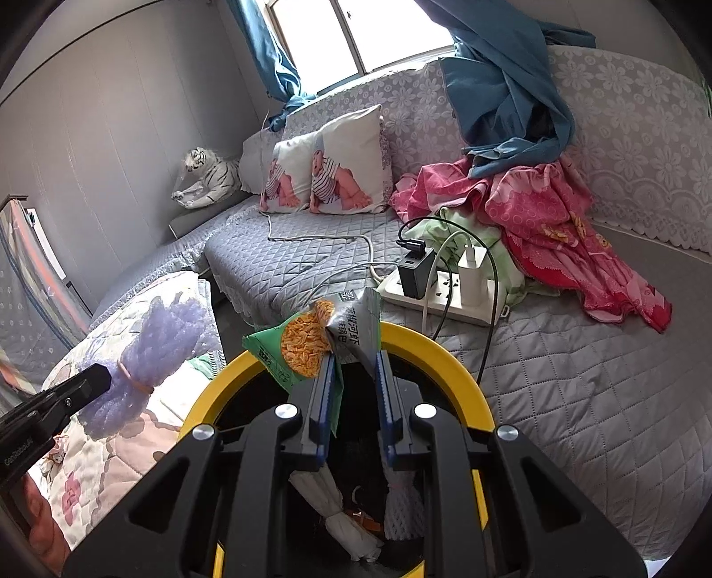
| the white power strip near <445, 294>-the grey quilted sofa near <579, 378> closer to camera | The grey quilted sofa. |
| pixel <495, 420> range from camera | 22.9 centimetres. |
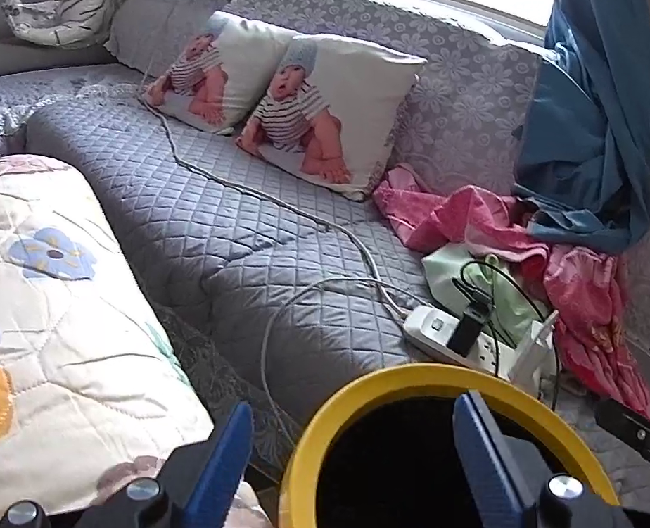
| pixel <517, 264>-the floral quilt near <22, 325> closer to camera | The floral quilt near <22, 325>. |
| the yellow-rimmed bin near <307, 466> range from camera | 24.7 centimetres. |
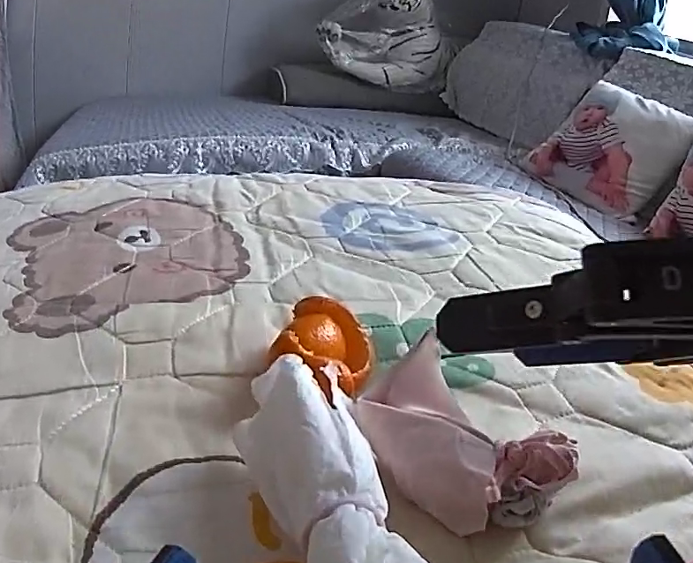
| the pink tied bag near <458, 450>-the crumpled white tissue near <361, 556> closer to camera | The crumpled white tissue. |
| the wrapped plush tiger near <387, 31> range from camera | 207.0 centimetres. |
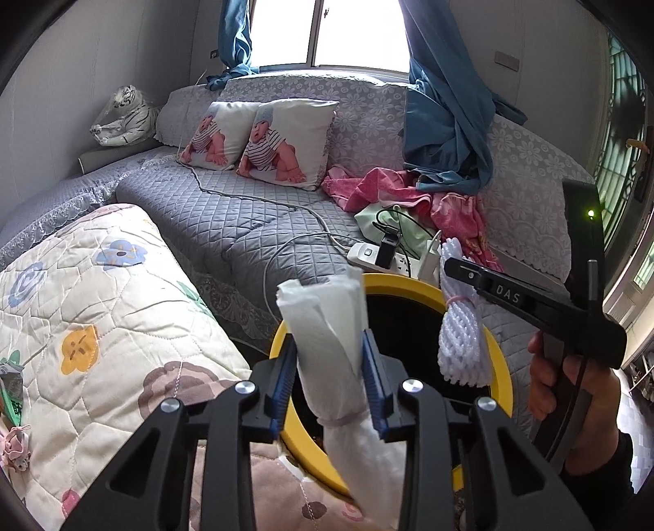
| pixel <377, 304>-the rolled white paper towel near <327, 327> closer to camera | The rolled white paper towel near <327, 327>. |
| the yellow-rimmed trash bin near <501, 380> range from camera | 22.6 centimetres. |
